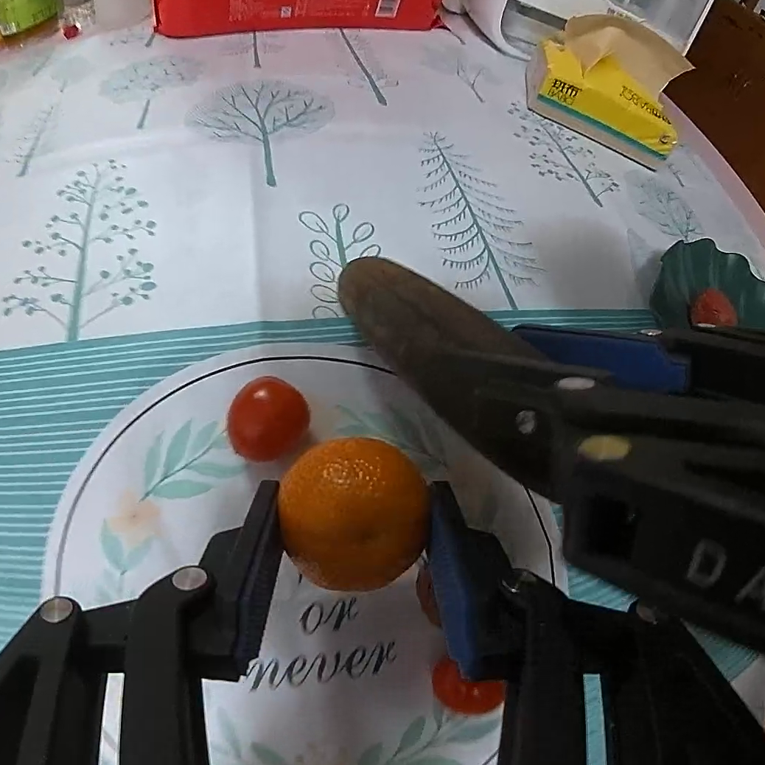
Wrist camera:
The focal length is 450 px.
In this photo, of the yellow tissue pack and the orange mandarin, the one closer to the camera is the orange mandarin.
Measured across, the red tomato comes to 2.9 centimeters.
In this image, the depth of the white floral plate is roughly 15.4 centimeters.
